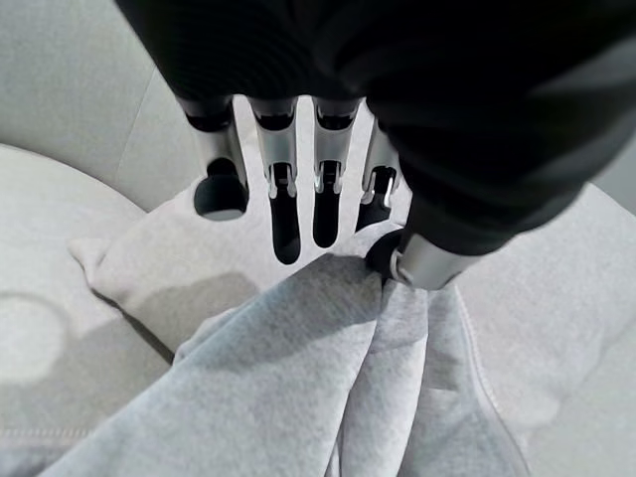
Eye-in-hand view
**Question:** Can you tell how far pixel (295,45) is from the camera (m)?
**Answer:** The depth is 0.063 metres.

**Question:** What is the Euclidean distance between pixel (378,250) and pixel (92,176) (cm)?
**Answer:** approx 44.7 centimetres

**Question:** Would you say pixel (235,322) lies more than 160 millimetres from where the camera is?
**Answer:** No.

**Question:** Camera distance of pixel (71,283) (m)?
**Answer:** Around 0.246 metres.

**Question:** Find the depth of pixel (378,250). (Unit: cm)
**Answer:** That's 12.6 centimetres.

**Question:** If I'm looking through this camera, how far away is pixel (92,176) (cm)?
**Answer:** Estimated at 41.2 centimetres.

